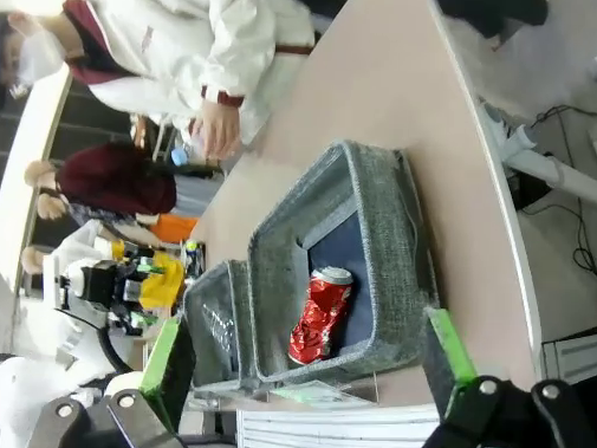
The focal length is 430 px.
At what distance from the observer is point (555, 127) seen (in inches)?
41.92

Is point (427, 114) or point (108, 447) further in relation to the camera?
point (427, 114)

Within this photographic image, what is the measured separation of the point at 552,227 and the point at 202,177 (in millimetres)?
2058

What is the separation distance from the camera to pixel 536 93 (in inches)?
44.84

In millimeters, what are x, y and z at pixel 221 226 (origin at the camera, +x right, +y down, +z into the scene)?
(-201, 7, 1114)

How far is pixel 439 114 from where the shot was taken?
0.43 metres

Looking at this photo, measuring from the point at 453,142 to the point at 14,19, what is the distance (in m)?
0.94

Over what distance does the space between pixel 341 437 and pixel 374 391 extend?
34.3cm

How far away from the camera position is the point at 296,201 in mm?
551

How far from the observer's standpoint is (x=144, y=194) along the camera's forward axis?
7.970ft

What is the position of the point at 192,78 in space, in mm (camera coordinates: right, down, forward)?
(-235, -320, 891)

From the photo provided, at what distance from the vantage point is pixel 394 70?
50.8cm

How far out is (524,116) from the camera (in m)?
1.17

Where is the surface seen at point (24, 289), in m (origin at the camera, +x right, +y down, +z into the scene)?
(-4.023, 0.984, 5.383)

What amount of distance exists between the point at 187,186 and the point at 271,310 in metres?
2.03

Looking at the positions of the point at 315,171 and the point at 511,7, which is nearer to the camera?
the point at 315,171

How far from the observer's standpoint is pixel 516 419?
3.51 inches

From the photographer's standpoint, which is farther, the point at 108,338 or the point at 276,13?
the point at 276,13

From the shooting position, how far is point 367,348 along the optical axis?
35.4 cm

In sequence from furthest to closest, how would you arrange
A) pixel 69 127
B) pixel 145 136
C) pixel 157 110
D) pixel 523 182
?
pixel 69 127 → pixel 145 136 → pixel 523 182 → pixel 157 110

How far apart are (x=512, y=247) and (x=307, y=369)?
24.1cm

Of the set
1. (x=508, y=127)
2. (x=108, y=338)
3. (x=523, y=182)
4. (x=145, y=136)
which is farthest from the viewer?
(x=145, y=136)

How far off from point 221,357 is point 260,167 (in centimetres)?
42.4
